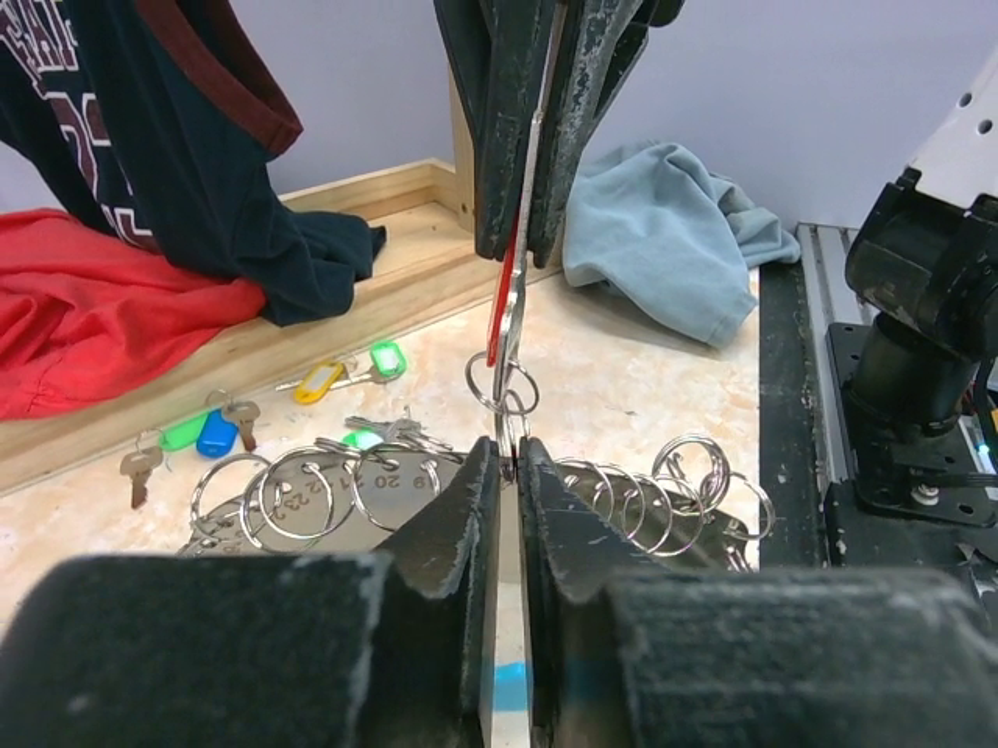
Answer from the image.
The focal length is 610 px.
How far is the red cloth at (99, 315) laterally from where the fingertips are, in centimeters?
25.4 cm to the left, approximately.

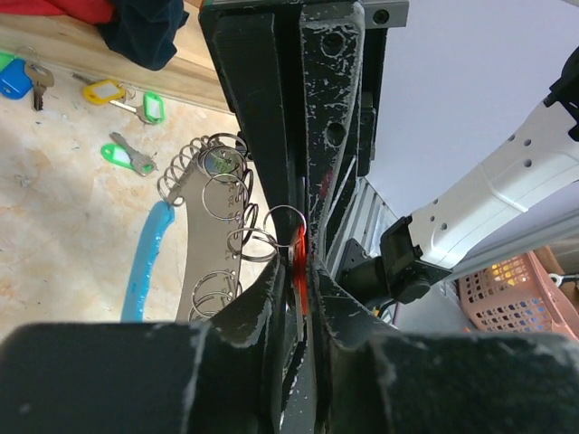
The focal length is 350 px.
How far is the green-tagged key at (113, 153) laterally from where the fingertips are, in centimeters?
18.0 cm to the left, approximately.

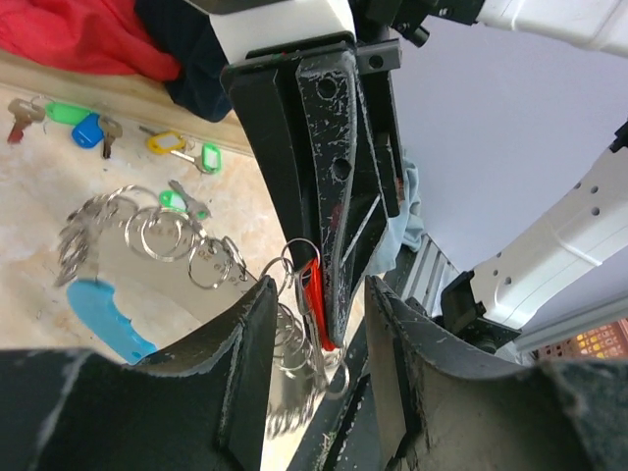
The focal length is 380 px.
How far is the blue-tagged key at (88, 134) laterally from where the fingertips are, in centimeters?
21.7 cm to the left, approximately.

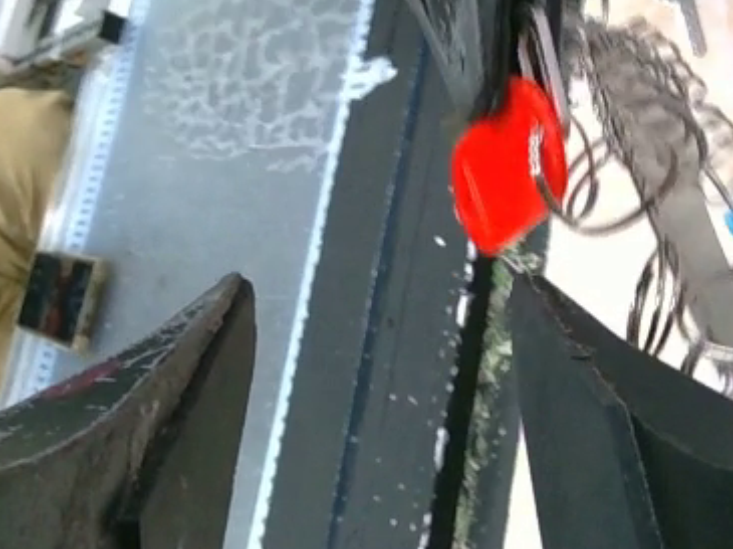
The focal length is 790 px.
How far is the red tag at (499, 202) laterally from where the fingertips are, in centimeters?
1.9 cm to the right, approximately.

